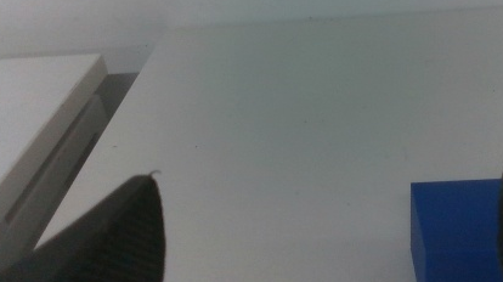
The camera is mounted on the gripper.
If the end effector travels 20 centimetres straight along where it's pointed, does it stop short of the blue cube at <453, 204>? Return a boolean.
False
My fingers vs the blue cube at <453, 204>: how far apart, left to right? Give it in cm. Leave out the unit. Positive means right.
7.1
